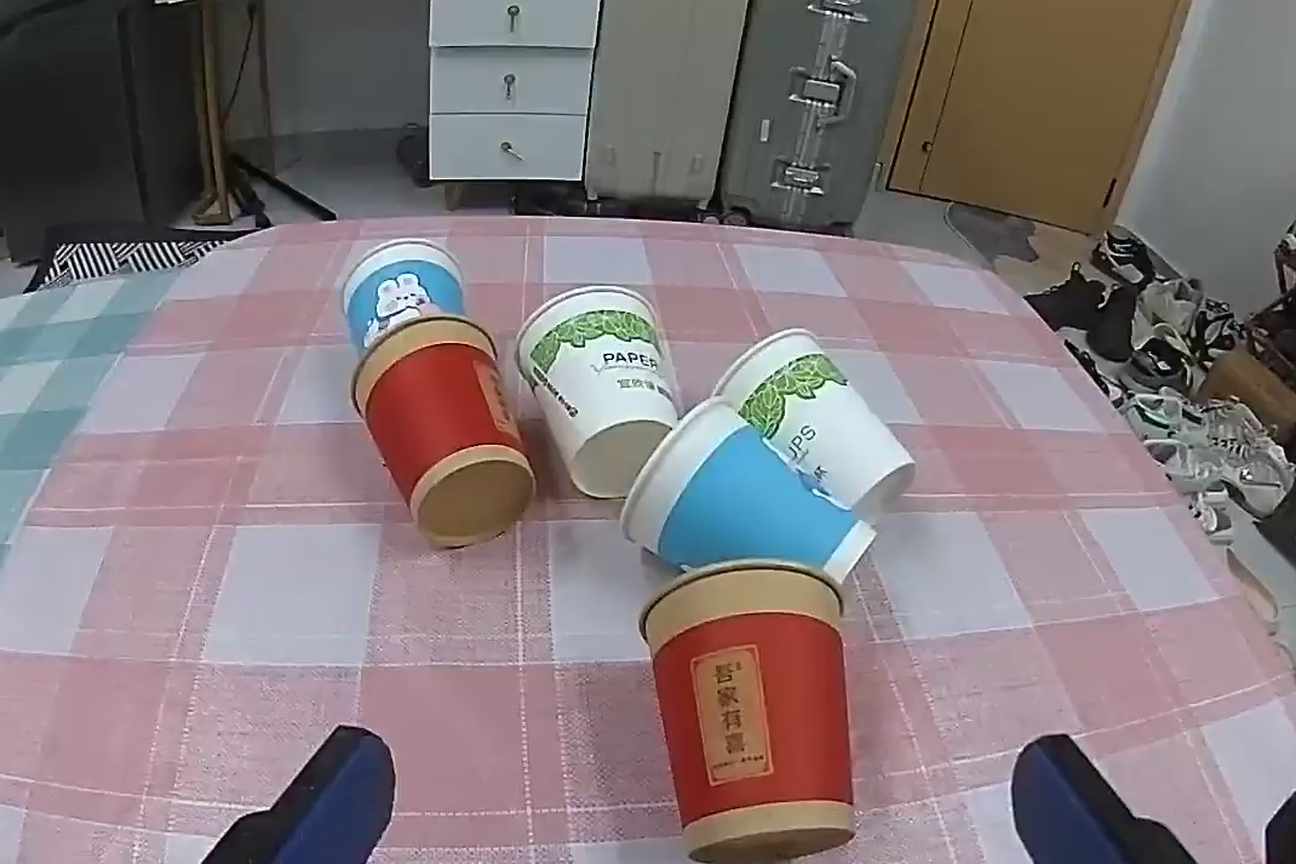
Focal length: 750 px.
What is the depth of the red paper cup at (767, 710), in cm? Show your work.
Real span: about 5.8 cm
Endpoints: (662, 717), (846, 706)
Apparent span = sqrt((846 - 662)^2 + (717 - 706)^2) = 184 px
Distance = focal length * real span / apparent span = 750 * 5.8 / 184 = 23.6 cm
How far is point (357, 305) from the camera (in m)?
0.349
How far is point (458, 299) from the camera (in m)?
0.363
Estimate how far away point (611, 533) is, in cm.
33.3
